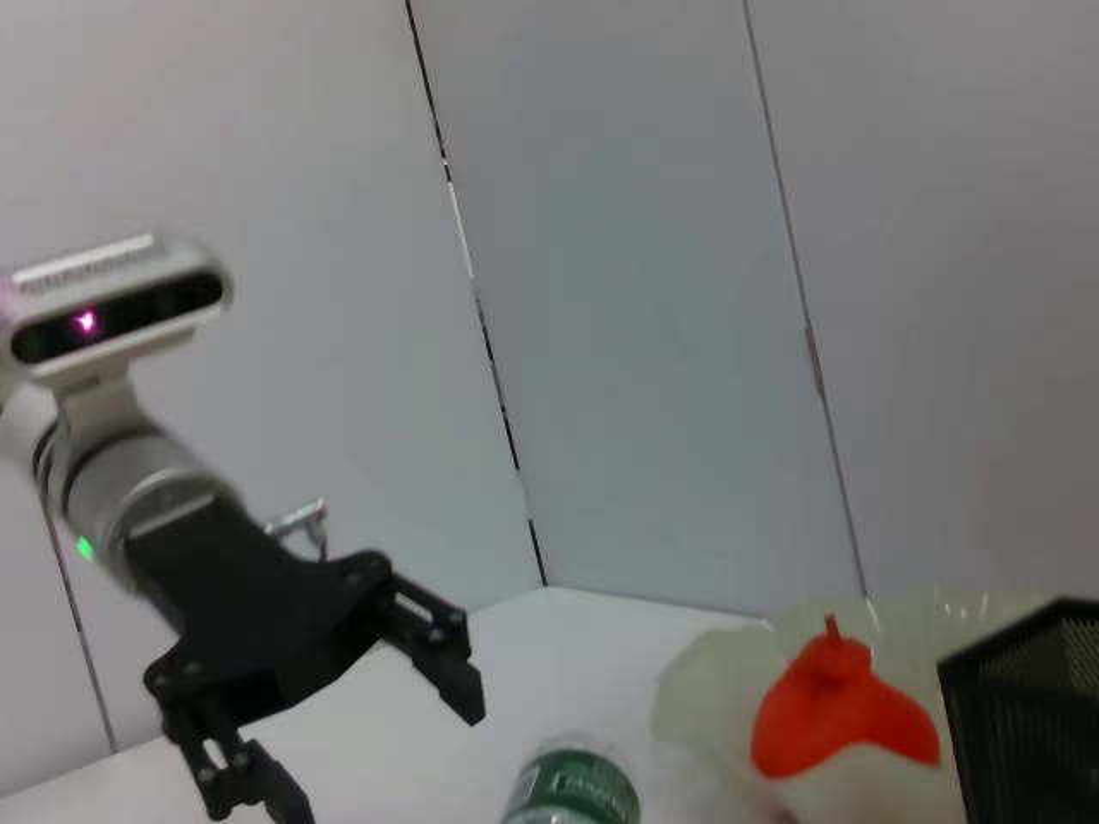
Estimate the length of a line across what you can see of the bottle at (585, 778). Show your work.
Actual size: about 4.9 cm
Edge pixels: (517, 778), (629, 778)
Size in the image = 629 - 517 = 112 px
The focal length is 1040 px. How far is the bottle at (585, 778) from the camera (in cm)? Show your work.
Distance = focal length * actual size / size in the image = 1040 * 4.9 / 112 = 45.5 cm
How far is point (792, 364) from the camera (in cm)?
69.3
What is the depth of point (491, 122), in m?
0.91
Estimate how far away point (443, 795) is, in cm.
59.7
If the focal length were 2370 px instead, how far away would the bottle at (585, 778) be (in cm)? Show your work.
Distance = focal length * actual size / size in the image = 2370 * 4.9 / 112 = 103.7 cm
